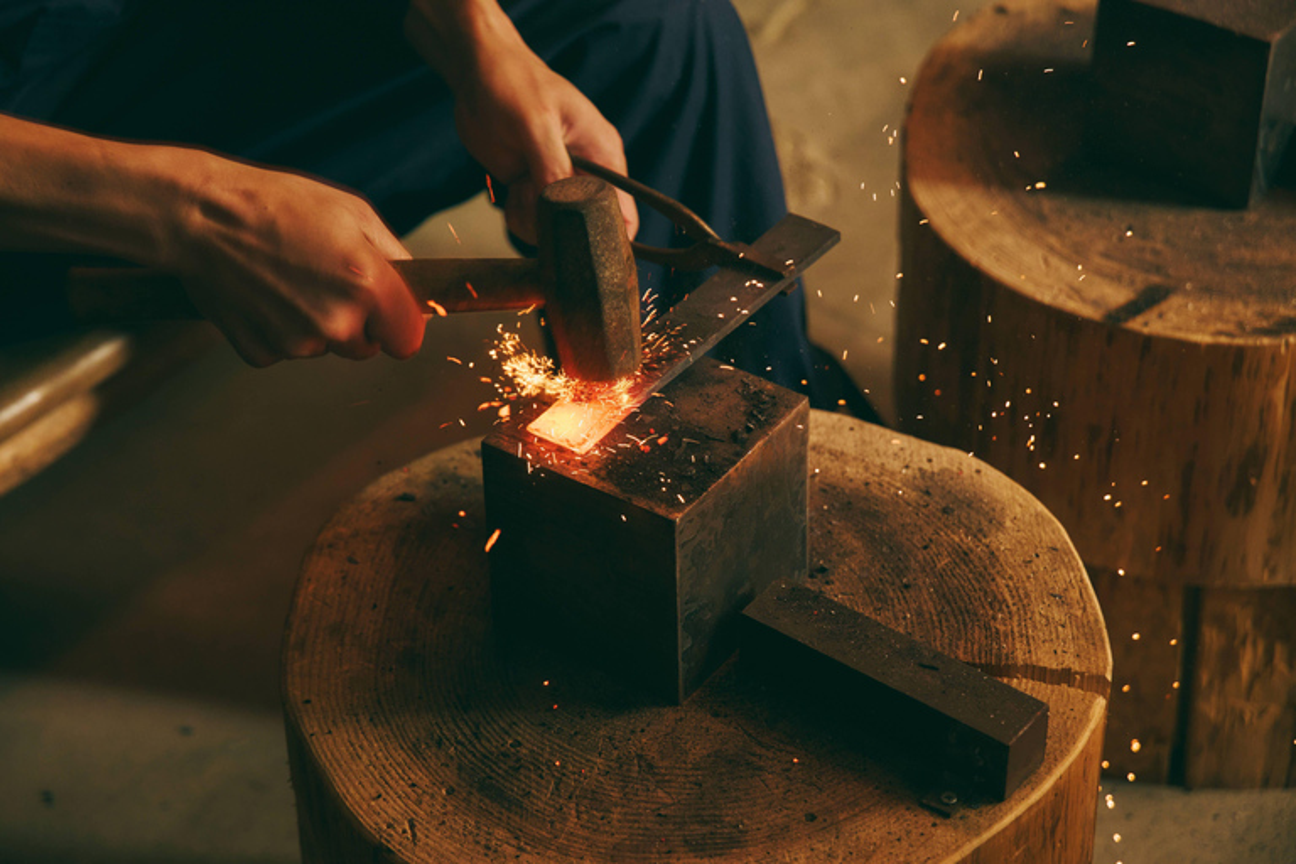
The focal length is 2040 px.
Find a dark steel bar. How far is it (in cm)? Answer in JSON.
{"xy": [898, 689], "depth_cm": 106.5}
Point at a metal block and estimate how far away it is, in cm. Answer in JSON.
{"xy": [653, 529], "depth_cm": 105.6}
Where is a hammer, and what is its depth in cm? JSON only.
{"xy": [441, 287], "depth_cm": 117.8}
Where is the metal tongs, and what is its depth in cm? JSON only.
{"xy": [691, 228], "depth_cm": 124.0}
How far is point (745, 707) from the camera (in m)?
1.128
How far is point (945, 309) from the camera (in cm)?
143.8
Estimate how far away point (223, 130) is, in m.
1.517
